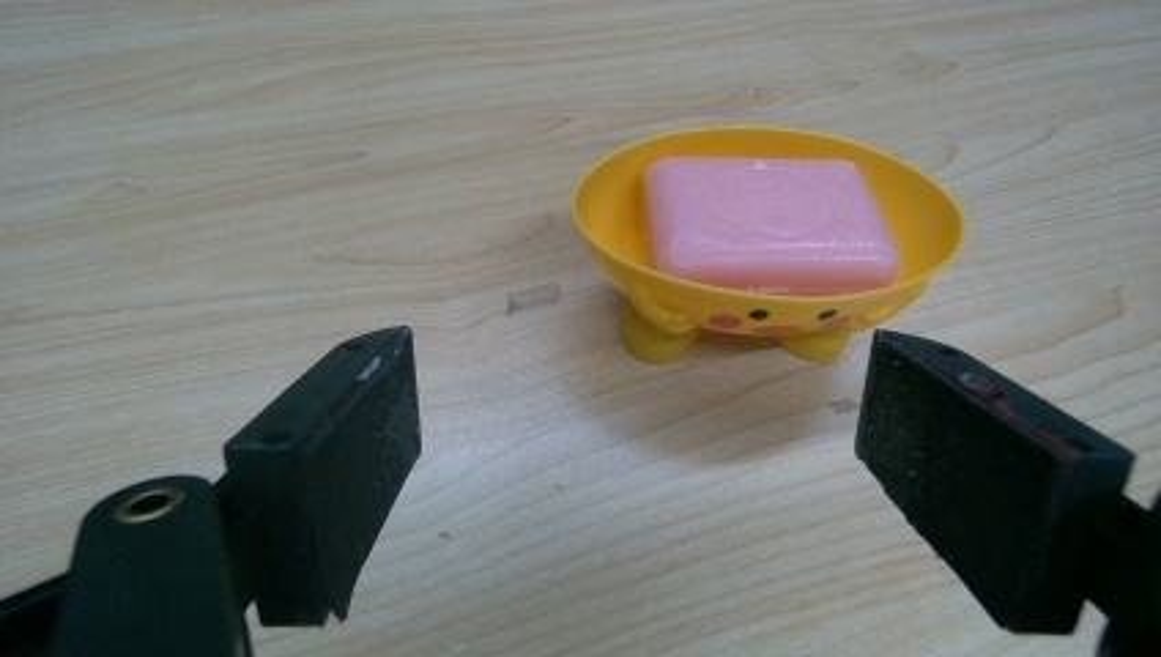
the yellow oval plastic dish seen at (674, 307) maximum length (cm) = 11.8
viewer distance to the pink soap bar seen at (768, 225) (cm) = 18.4
